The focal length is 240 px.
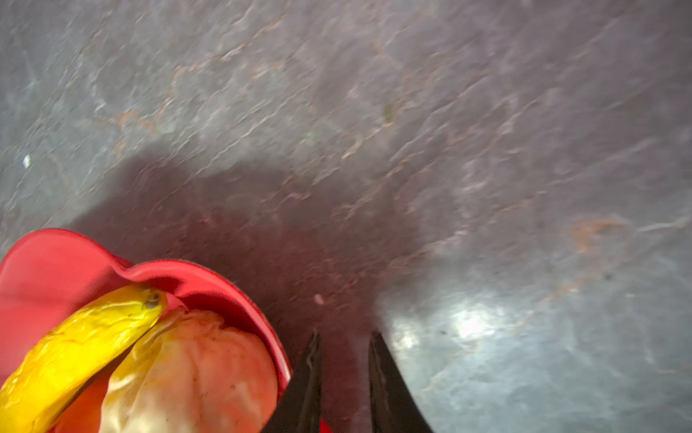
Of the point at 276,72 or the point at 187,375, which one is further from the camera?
the point at 276,72

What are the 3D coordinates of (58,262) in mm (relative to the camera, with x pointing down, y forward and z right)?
(22, 108, -126)

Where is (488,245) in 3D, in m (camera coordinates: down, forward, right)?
(0.015, 0.113, 0.069)

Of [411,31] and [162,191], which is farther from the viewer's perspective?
[162,191]

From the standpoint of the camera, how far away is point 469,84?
0.110 meters

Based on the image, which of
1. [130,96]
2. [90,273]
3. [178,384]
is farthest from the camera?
[130,96]

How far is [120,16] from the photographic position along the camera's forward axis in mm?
148

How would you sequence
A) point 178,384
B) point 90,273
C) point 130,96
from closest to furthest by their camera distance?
point 178,384 → point 90,273 → point 130,96

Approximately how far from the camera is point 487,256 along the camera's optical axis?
114mm

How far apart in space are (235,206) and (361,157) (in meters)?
0.077

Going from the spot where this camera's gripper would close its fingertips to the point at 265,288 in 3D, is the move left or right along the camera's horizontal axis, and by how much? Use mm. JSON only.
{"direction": "left", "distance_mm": 43}

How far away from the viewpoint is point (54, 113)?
6.53 inches

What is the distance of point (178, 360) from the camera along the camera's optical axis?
0.299 ft

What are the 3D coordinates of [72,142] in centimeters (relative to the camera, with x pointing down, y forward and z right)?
(-4.3, 16.5, -18.3)

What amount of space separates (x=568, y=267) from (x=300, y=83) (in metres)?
0.150

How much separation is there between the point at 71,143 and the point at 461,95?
245 mm

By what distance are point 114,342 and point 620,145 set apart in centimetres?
21.6

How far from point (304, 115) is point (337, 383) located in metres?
0.138

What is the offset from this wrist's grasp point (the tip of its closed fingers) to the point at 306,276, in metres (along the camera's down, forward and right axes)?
(-0.016, 0.040, -0.018)

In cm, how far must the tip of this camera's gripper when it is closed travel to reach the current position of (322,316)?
4.1

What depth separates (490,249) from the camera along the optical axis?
0.372 feet

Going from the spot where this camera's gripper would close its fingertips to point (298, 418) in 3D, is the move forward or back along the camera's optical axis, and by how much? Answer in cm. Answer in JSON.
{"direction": "back", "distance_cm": 3.5}

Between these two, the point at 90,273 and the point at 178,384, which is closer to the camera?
the point at 178,384

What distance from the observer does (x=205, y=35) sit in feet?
0.449

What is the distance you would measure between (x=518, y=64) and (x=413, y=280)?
0.335 ft

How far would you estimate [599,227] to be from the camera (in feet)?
0.339

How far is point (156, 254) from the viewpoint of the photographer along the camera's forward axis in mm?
156
